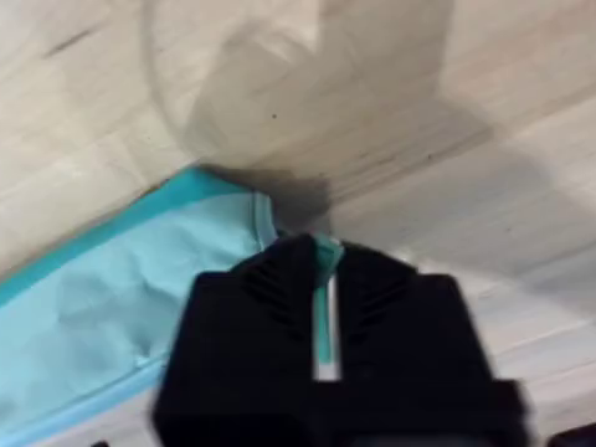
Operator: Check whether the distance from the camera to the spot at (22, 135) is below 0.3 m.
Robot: yes
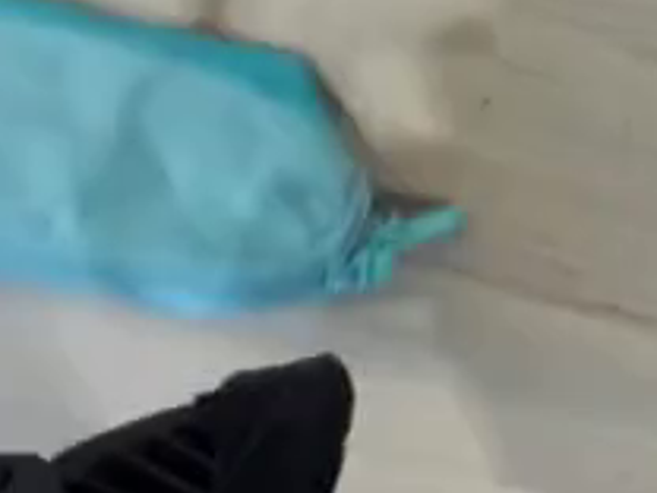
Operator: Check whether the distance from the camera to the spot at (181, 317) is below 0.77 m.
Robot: yes
